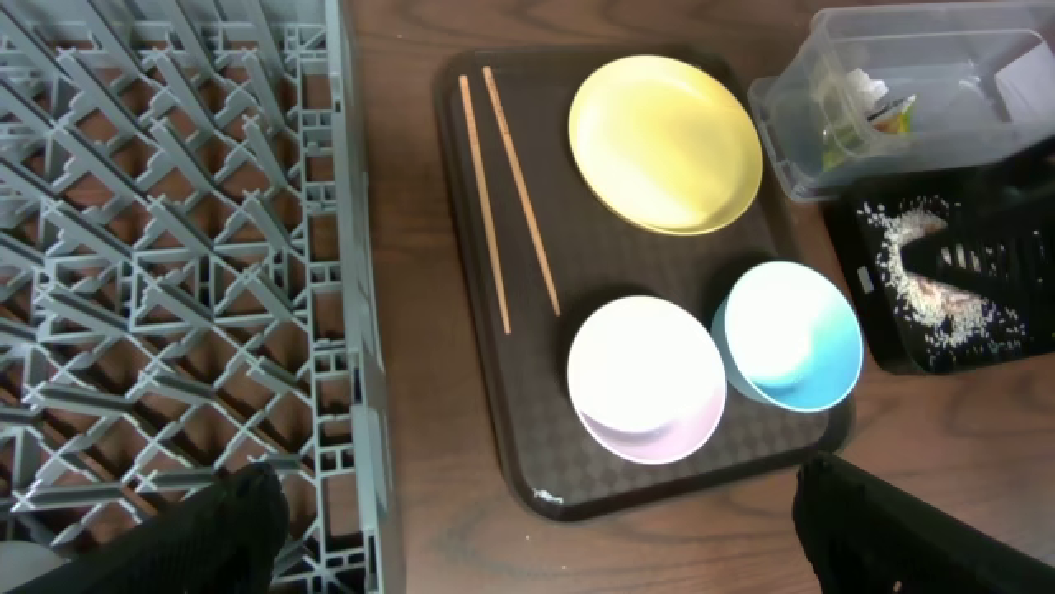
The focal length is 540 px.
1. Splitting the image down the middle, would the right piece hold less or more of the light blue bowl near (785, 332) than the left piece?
More.
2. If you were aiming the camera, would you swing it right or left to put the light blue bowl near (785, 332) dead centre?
Right.
